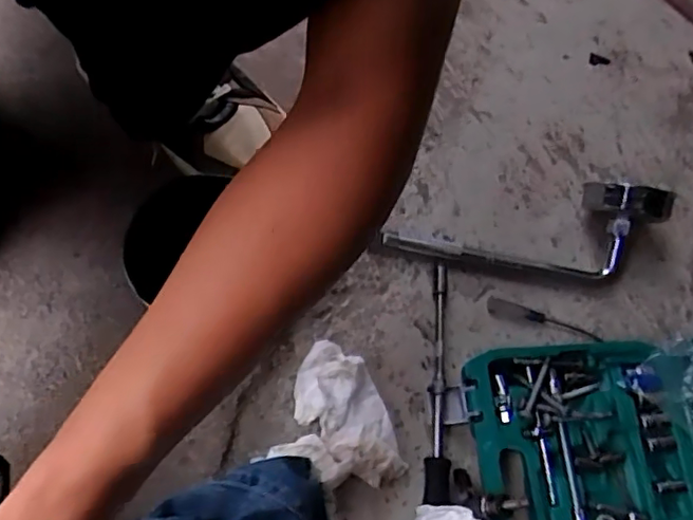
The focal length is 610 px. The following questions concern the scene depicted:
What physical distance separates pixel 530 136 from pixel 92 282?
1.497ft

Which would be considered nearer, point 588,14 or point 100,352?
point 100,352

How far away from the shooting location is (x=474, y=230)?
0.600m

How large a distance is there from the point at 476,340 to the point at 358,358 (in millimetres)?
120

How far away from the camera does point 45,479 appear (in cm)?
24.8

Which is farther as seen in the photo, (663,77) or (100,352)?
(663,77)

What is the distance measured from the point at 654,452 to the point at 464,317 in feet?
0.630

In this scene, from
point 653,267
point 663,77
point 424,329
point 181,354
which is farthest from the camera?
point 663,77

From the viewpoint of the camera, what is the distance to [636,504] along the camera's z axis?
520 mm

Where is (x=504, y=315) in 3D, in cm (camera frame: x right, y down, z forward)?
(14.5, 5.1, 56.9)

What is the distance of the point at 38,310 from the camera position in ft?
1.691

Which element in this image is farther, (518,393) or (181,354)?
(518,393)

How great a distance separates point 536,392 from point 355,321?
0.537 ft

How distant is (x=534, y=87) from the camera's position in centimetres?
65.9

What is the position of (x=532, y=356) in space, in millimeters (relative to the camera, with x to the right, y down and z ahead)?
(162, 84, 538)

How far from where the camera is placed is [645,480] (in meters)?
0.525

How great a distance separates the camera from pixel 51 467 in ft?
0.823

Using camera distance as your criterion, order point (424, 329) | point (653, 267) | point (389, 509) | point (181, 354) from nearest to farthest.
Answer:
point (181, 354) < point (389, 509) < point (424, 329) < point (653, 267)

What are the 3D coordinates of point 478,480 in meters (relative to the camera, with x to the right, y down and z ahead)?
(0.108, 0.181, 0.510)

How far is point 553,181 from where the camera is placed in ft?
2.041

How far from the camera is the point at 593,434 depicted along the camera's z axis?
53.1cm

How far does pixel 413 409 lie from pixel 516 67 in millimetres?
376

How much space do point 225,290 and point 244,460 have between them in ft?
0.865
